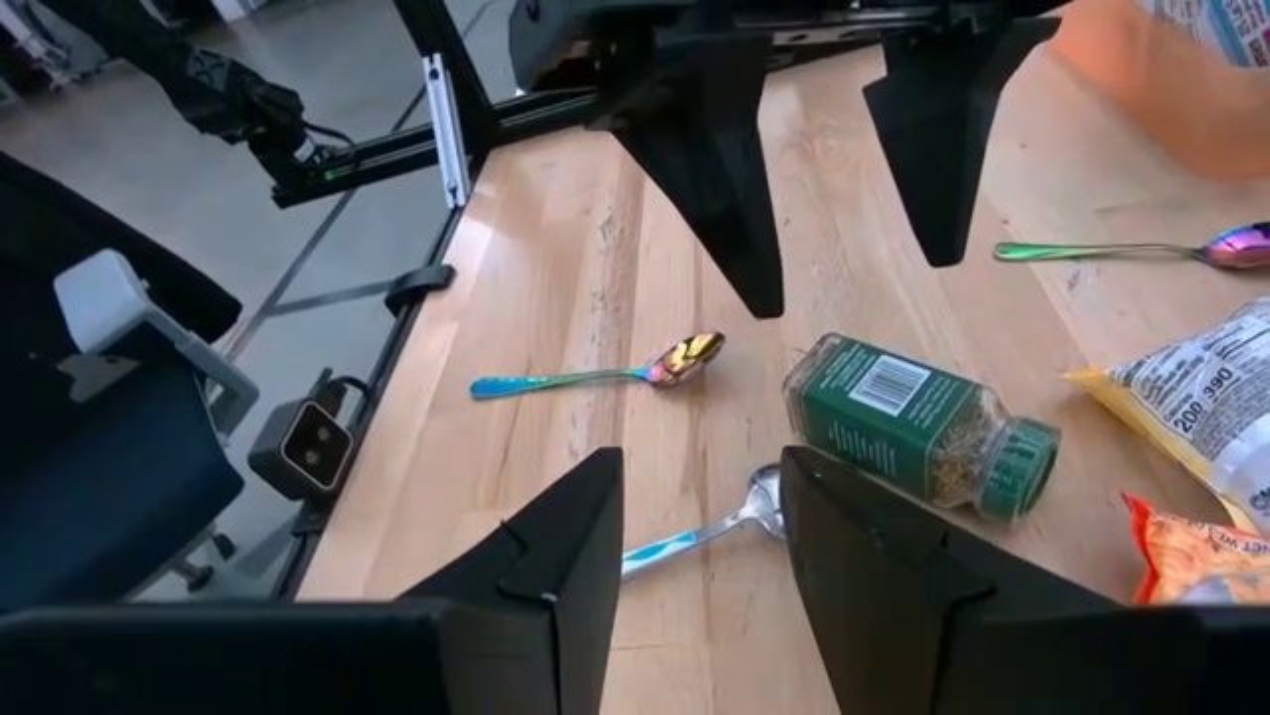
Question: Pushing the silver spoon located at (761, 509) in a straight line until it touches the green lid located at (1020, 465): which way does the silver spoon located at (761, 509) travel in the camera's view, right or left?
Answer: Right.

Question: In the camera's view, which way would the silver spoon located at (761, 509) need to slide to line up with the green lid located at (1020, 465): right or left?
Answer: Right.

